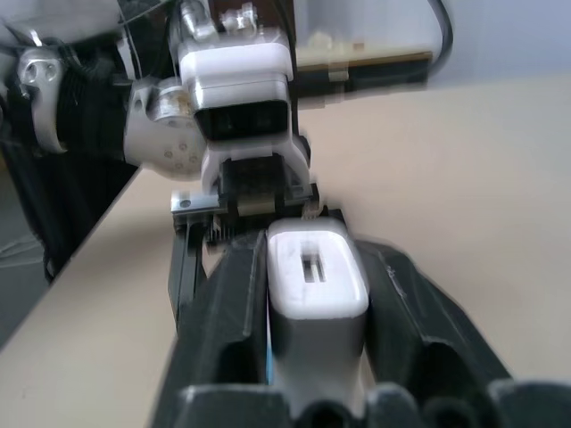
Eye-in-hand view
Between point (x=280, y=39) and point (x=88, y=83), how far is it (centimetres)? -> 14.3
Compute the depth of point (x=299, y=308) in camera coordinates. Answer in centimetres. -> 7.4
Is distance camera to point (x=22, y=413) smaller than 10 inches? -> yes
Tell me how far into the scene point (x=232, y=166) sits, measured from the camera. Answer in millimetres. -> 190
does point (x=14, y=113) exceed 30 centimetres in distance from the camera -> no
